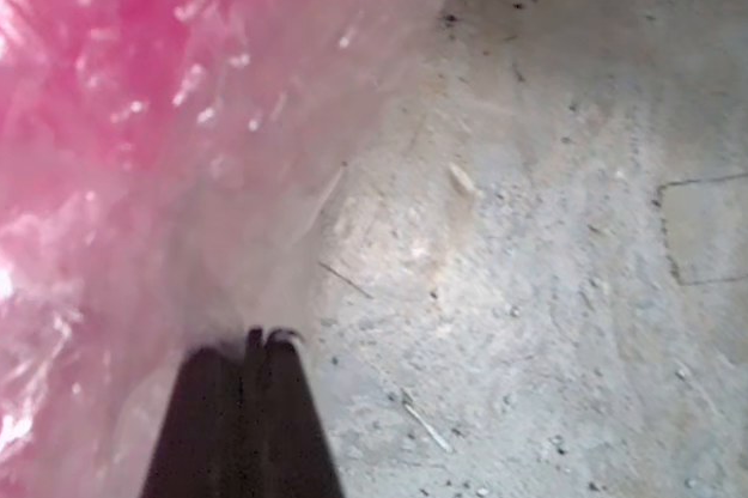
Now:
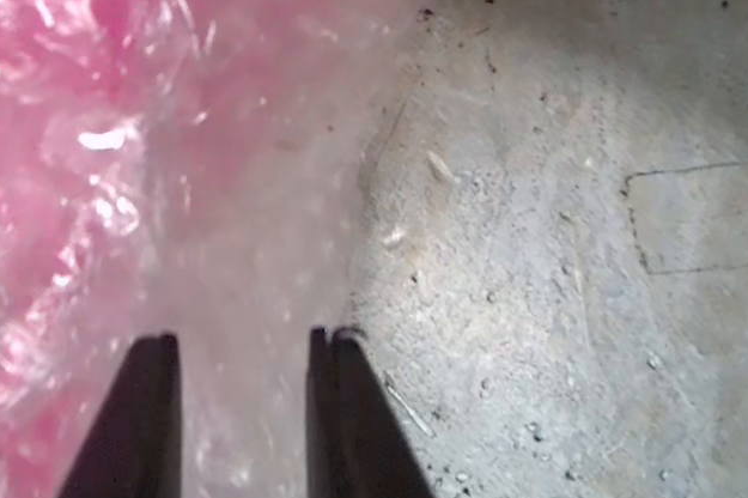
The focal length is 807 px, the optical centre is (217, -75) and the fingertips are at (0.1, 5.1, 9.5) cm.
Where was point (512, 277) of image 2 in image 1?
[538, 291]
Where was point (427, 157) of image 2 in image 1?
[449, 170]
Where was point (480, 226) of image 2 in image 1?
[504, 240]
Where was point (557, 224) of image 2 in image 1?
[585, 236]
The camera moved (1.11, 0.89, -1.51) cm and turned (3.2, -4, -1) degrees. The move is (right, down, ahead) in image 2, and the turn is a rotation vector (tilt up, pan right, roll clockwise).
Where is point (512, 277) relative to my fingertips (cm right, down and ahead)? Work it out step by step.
Match in image 1: (538, 291)
Lens distortion: small
With the camera's turn undone = (538, 291) rotated by (-3.2, 4, 1) degrees = (608, 366)
Parallax in x = 608 - 512 = 96 px
Pixels from centre = 608 - 217 = 391 px
Depth = (focal length × move right - pixels from centre × move ahead) / parallax = (807 × 1.11 - 391 × (-1.51)) / 96 = (895.77 - (-590.41)) / 96 = 1486.18 / 96 = 15.5 cm
Right of the camera ≈ 5.7 cm
Down from the camera ≈ 6.3 cm
Offset = (right, down, depth) - fingertips = (5.7, 6.3, 15.5) - (0.1, 5.1, 9.5) = (5.6, 1.2, 6.0) cm
Would the fingertips close on that exact spot? no
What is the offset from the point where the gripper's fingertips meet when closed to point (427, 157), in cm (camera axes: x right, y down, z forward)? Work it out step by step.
Match in image 1: (449, 170)
Lens distortion: small
With the camera's turn undone = (449, 170) rotated by (-3.2, 4, 1) degrees = (512, 231)
Parallax in x = 512 - 427 = 85 px
Pixels from centre = 512 - 217 = 295 px
Depth = (focal length × move right - pixels from centre × move ahead) / parallax = (807 × 1.11 - 295 × (-1.51)) / 85 = (895.77 - (-445.45)) / 85 = 1341.22 / 85 = 15.8 cm
Right of the camera ≈ 4.1 cm
Down from the camera ≈ 4.2 cm
Offset = (right, down, depth) - fingertips = (4.1, 4.2, 15.8) - (0.1, 5.1, 9.5) = (4.0, -0.9, 6.3) cm
Would the fingertips close on that exact spot? no
